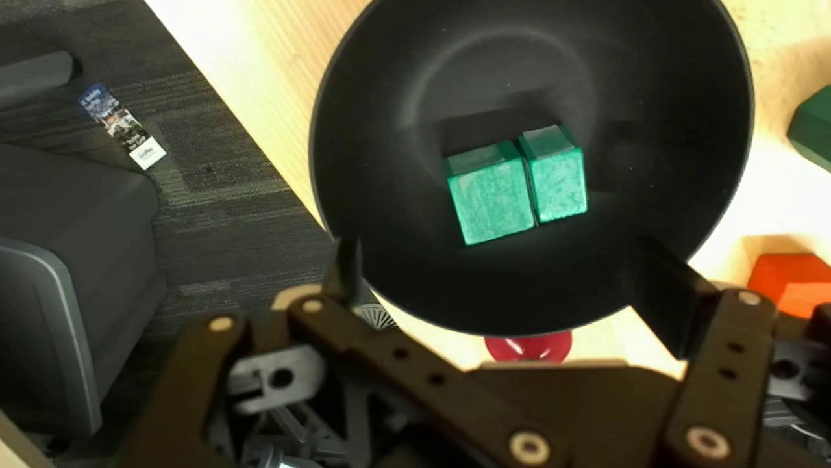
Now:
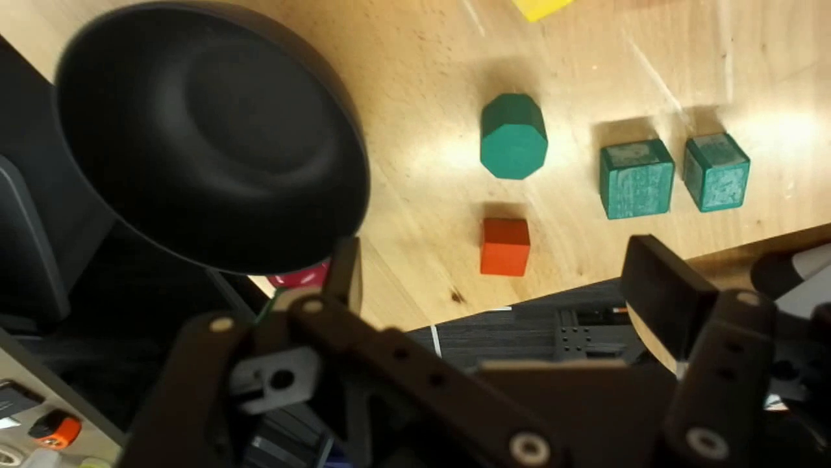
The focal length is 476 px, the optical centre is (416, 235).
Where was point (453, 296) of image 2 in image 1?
hidden
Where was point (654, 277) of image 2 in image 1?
on the gripper
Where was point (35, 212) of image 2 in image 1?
[78, 313]
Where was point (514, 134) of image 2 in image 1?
out of view
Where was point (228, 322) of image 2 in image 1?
on the gripper
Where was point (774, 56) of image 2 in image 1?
out of view
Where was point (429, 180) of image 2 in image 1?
hidden
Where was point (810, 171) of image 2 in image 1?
out of view
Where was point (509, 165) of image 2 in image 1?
out of view
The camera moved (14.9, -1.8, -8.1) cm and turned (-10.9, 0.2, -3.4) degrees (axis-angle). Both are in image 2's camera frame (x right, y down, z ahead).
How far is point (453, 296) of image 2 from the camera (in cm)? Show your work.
In image 1: hidden, so can't triangulate
Depth by eye ≈ 41.7 cm
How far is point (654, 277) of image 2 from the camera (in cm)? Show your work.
In image 1: it moves with the camera, so can't triangulate
Depth by eye ≈ 13.9 cm
